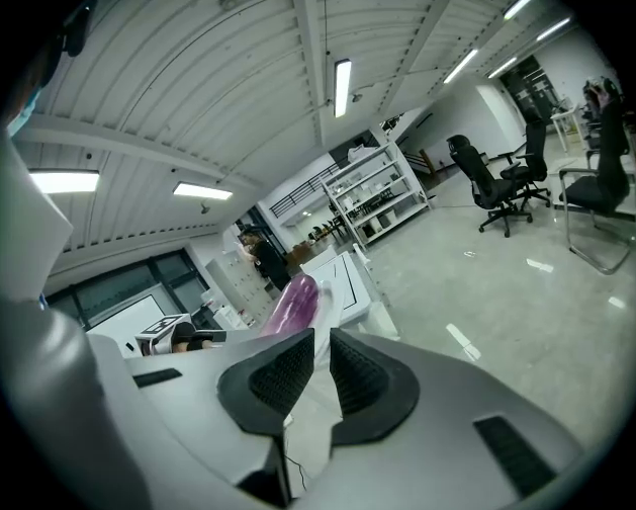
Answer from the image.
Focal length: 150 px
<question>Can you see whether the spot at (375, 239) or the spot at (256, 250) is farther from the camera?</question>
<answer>the spot at (375, 239)</answer>
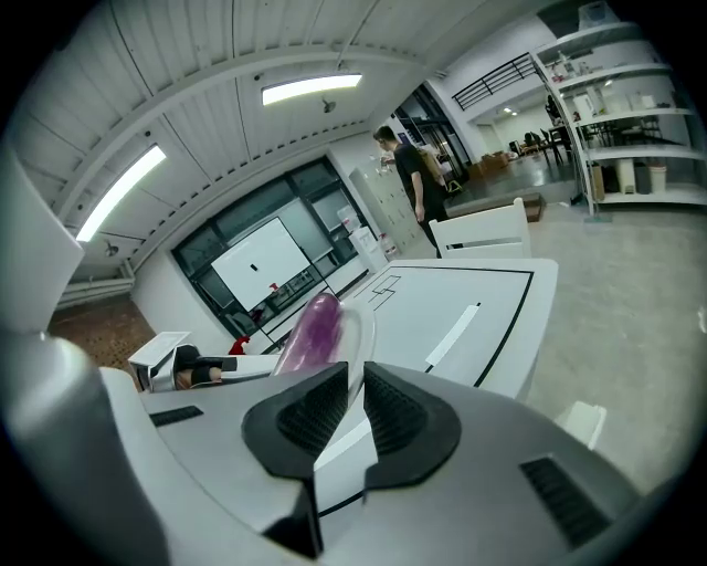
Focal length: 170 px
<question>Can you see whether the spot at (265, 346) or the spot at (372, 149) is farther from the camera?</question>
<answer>the spot at (372, 149)</answer>
